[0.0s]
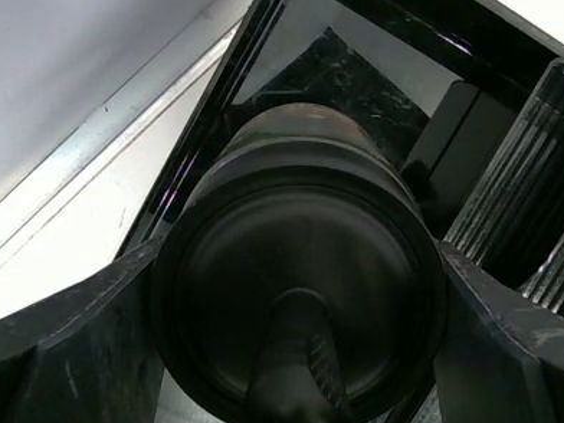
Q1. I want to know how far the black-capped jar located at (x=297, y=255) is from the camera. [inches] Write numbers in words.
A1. Four inches.

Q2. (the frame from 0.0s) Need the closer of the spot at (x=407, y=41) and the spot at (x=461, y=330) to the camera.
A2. The spot at (x=461, y=330).

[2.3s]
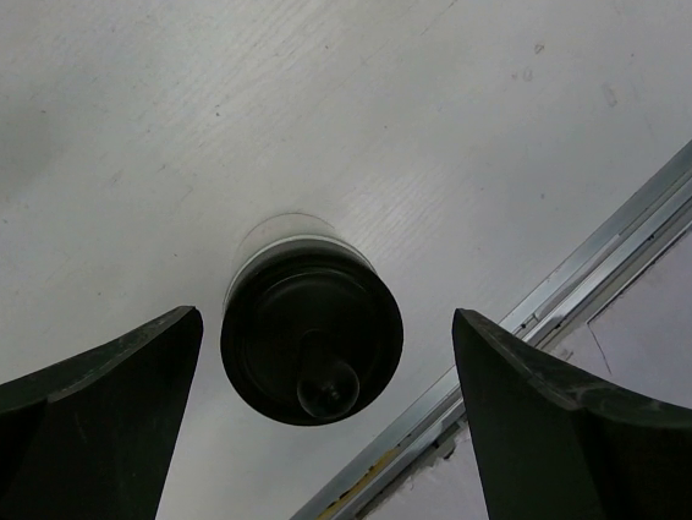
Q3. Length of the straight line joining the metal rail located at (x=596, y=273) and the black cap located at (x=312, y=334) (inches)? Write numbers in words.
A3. Nine inches.

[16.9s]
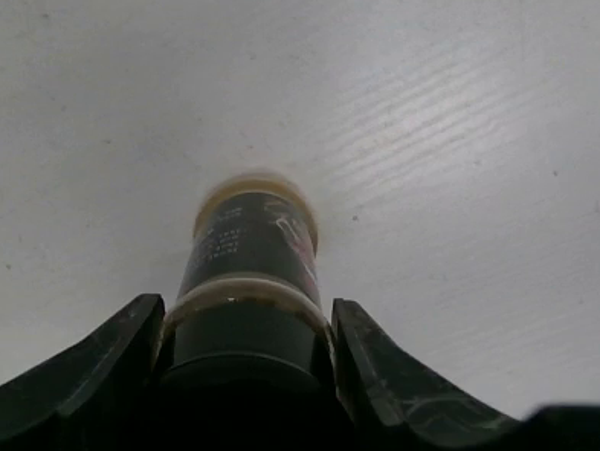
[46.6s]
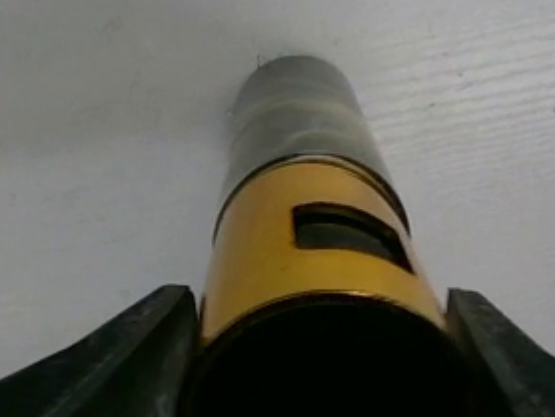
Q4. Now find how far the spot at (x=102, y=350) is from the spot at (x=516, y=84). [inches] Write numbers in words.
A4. Eight inches.

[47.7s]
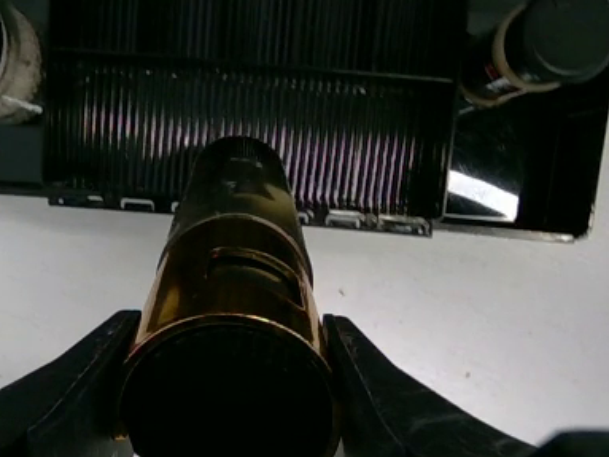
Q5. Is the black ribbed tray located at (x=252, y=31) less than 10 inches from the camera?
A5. No.

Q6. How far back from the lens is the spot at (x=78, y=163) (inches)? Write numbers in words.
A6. Fourteen inches.

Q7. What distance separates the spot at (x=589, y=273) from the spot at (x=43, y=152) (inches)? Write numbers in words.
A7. Thirteen inches.

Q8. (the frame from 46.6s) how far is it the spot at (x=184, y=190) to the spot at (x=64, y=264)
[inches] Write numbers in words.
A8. Two inches.

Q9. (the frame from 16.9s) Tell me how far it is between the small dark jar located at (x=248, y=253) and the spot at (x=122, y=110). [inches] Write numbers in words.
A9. Three inches.

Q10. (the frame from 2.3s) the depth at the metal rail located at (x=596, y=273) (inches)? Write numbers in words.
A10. Twelve inches.

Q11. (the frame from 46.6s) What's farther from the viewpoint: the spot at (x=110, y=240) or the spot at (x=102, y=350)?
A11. The spot at (x=110, y=240).

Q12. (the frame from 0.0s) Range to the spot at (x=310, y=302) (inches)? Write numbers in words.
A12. Four inches.

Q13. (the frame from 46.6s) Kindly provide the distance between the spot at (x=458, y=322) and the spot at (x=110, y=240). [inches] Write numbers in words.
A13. Seven inches.

